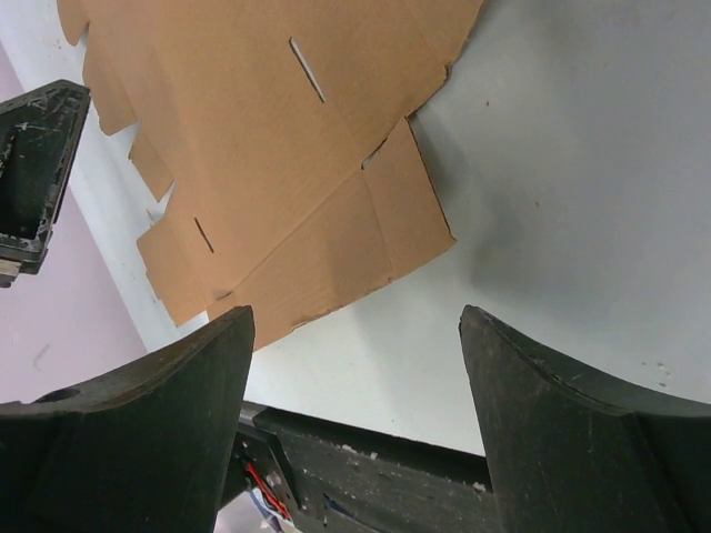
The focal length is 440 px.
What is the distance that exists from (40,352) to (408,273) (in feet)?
2.074

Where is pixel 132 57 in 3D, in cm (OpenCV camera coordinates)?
(-15.8, -14.4, 30.6)

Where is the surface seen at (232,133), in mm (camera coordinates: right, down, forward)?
(-70, -72, 242)

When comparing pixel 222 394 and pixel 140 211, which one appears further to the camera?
pixel 140 211

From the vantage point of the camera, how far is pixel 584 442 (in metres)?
0.070

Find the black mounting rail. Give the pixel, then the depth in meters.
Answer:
(378, 465), 0.252 meters

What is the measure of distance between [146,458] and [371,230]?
12.5cm

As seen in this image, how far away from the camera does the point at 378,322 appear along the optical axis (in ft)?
0.687

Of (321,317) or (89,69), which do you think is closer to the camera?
(321,317)

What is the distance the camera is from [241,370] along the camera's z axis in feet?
0.446

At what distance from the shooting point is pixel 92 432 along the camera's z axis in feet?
0.205

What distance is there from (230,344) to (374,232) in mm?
81

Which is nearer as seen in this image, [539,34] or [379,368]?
[539,34]

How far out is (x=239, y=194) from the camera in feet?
0.855

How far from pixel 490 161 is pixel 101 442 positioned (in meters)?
0.122

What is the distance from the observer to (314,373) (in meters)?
0.273

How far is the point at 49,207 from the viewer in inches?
8.29

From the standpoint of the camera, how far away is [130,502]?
74 millimetres
